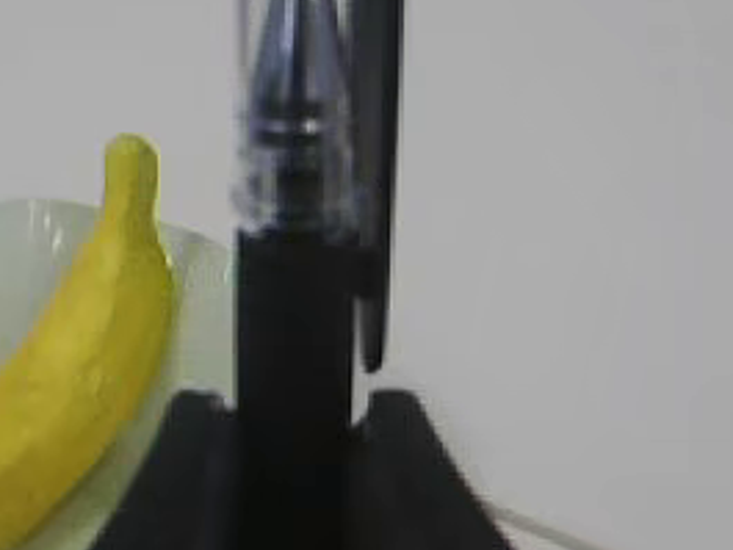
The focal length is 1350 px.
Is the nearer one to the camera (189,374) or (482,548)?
(482,548)

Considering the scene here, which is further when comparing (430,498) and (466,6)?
(466,6)

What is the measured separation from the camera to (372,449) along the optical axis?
0.345ft

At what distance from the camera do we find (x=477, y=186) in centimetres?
53.9

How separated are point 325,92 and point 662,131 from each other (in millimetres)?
482

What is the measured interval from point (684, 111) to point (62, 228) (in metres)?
0.28

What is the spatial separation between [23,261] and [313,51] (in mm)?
351

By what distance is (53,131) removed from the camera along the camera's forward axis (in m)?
0.59

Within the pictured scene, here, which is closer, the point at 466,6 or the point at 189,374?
the point at 189,374

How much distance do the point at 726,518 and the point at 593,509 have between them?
3.6 cm

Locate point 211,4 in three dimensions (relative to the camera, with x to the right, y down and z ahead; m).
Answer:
(-0.080, -0.140, 0.689)

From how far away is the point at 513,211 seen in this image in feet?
1.72

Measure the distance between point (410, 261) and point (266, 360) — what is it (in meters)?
0.39

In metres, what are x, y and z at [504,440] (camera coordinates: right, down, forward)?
(0.042, 0.050, 0.425)

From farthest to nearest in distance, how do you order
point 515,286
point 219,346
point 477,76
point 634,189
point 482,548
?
1. point 477,76
2. point 634,189
3. point 515,286
4. point 219,346
5. point 482,548

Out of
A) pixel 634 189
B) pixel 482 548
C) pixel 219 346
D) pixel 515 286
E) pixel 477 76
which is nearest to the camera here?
pixel 482 548

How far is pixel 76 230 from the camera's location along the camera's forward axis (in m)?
0.44

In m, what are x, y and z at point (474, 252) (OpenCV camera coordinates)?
(0.040, -0.008, 0.503)

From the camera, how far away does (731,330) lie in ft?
1.51

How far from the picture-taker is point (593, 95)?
59.4 centimetres

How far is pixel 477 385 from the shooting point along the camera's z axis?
0.45 m

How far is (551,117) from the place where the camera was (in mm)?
580

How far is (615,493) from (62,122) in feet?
1.02
